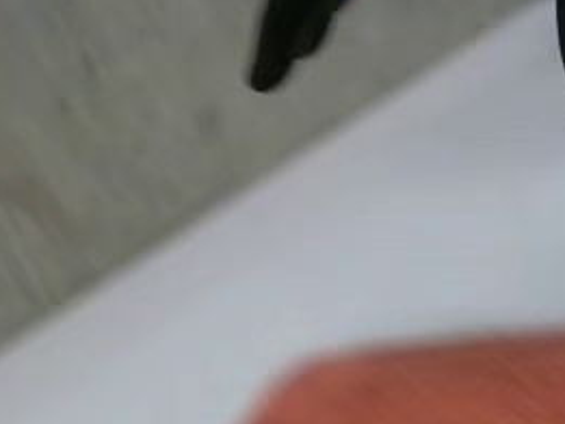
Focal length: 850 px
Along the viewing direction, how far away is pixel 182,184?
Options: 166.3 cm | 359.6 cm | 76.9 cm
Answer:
76.9 cm
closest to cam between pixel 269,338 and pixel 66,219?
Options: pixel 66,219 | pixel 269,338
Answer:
pixel 269,338
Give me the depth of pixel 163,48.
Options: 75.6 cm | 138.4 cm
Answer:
75.6 cm
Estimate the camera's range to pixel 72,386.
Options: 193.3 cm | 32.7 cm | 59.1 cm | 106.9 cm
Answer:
59.1 cm
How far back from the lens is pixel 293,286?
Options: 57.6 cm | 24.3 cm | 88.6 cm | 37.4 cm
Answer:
57.6 cm
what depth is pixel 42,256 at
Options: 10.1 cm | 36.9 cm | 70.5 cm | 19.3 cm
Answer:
70.5 cm
